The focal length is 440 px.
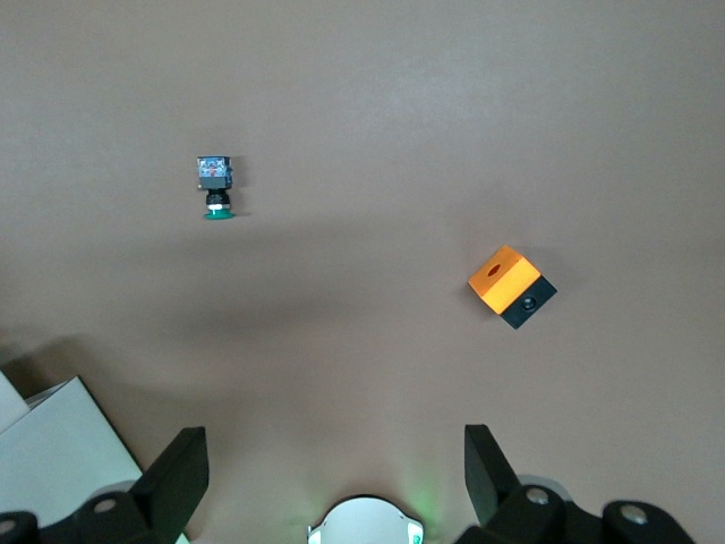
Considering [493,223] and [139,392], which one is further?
[139,392]

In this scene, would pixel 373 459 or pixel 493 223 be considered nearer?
pixel 493 223

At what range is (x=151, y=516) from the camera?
113 millimetres

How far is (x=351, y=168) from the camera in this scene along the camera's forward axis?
0.57m

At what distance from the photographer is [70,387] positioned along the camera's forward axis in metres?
0.62

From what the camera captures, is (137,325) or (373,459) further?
(373,459)

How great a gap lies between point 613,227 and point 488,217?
0.17m

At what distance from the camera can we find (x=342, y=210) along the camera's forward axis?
1.914ft

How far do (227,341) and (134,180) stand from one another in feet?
0.82

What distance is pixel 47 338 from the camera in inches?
24.79

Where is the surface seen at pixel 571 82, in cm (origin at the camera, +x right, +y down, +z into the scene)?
(25.7, -23.9, 54.1)

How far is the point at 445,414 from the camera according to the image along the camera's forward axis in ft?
2.19

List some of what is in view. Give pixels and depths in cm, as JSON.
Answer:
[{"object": "button", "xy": [214, 187], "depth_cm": 54.9}]

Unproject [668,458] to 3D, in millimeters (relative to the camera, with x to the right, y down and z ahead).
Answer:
(483, 294, 691)

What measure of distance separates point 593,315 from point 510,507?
597mm

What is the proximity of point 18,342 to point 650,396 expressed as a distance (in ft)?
3.09

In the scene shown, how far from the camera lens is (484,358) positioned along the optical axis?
643mm

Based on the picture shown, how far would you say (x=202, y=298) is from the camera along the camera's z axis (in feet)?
2.02
